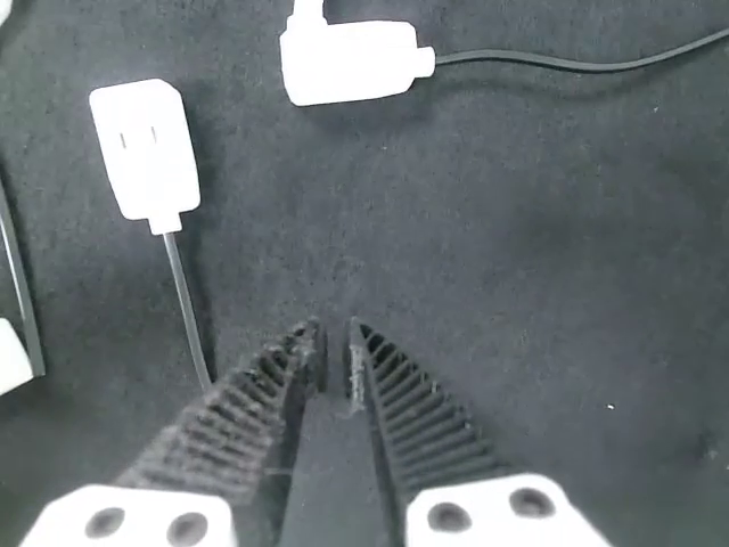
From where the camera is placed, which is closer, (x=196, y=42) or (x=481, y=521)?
(x=481, y=521)

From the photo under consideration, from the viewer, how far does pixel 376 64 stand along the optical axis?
0.189 m

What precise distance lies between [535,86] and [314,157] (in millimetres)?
95

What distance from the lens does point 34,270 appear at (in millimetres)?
220

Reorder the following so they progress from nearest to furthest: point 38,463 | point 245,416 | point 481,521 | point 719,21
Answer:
point 481,521 → point 245,416 → point 719,21 → point 38,463

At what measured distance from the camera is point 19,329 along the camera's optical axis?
22.3cm

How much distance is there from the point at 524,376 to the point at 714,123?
13.2cm

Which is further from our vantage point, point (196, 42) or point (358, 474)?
point (358, 474)

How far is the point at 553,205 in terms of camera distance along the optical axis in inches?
8.62

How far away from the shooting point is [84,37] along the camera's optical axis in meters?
0.207

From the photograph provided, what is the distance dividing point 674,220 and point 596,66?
0.240ft

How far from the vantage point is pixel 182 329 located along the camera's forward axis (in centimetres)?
22.5

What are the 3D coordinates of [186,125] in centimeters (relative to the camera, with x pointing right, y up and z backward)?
(-6.6, 5.4, -20.0)

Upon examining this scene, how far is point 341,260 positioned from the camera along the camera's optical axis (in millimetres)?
221

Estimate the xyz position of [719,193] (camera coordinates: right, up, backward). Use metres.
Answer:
(0.152, 0.031, -0.219)

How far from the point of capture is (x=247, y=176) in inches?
8.49

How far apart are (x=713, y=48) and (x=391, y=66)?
13.5cm

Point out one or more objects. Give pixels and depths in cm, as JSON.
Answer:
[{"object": "angled white plug", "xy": [347, 64], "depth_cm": 18.8}, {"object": "white outlet socket", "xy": [144, 148], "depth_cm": 19.4}]
